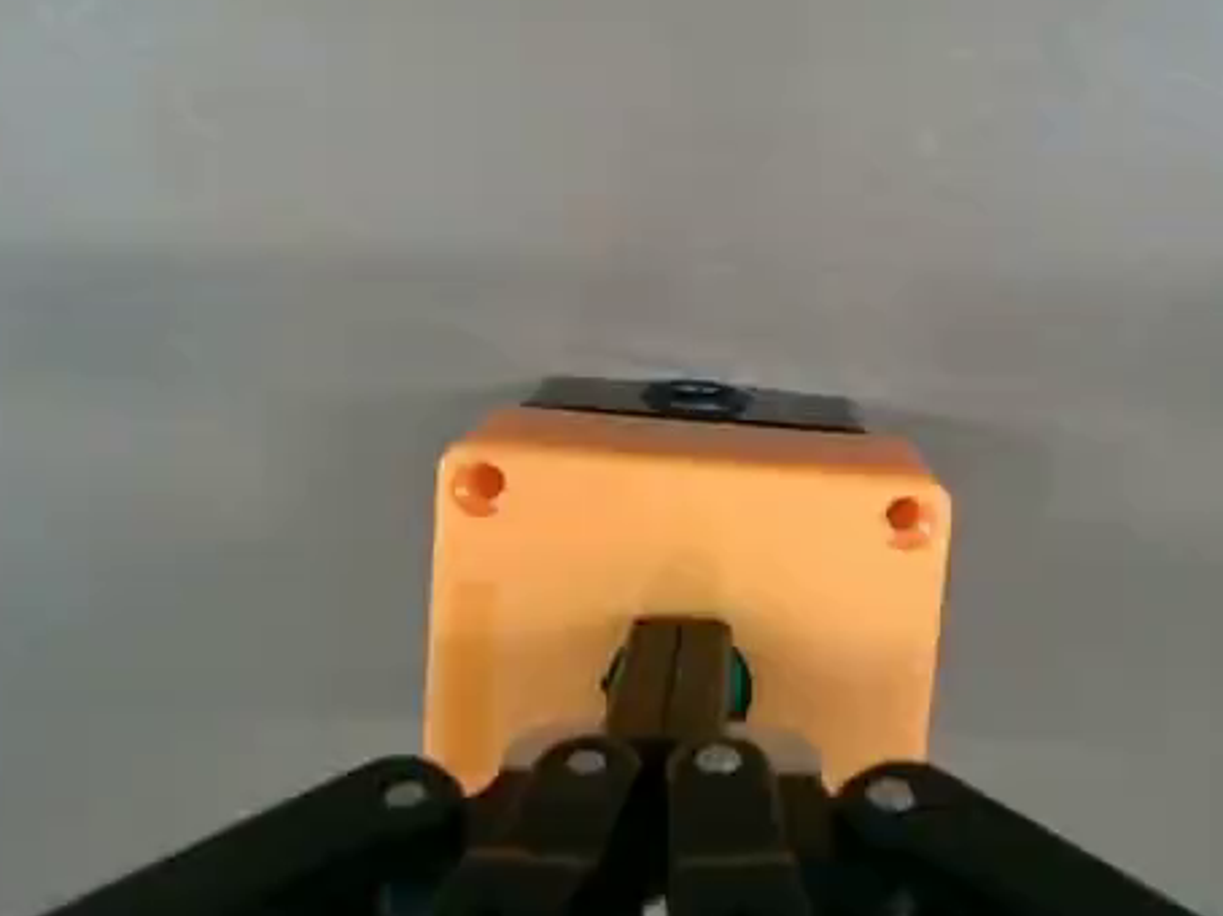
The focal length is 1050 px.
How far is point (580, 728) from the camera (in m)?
0.12
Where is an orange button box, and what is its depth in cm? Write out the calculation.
Location: (682, 550)
Edges: (432, 583), (944, 583)
Span in the image = 944 − 432 = 512 px
Physical span ≈ 7.9 cm
Depth = focal length × physical span / span in the image = 1050 × 7.9 / 512 = 16.2 cm
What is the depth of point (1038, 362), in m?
0.23
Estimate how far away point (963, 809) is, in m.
0.10
